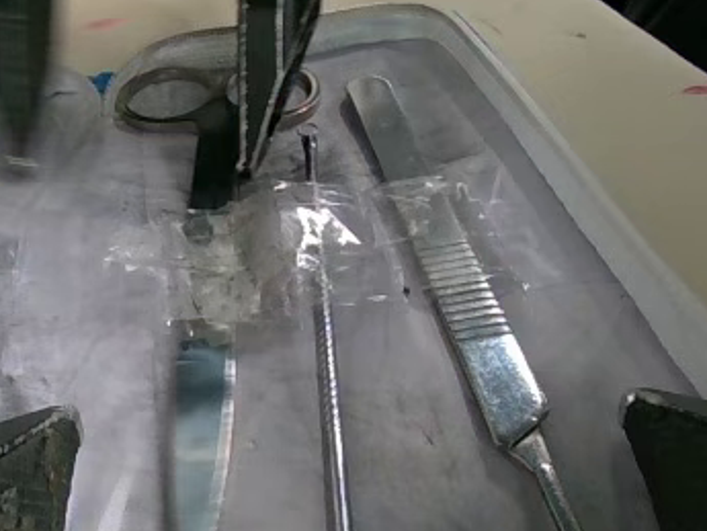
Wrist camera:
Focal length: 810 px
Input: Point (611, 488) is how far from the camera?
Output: I'd estimate 10.1 cm.
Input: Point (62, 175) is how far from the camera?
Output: I'd estimate 15.5 cm.
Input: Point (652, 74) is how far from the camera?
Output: I'd estimate 18.9 cm.
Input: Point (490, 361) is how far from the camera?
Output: I'd estimate 11.5 cm.
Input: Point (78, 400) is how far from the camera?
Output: I'd estimate 11.0 cm.
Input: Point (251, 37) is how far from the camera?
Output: I'd estimate 14.4 cm.
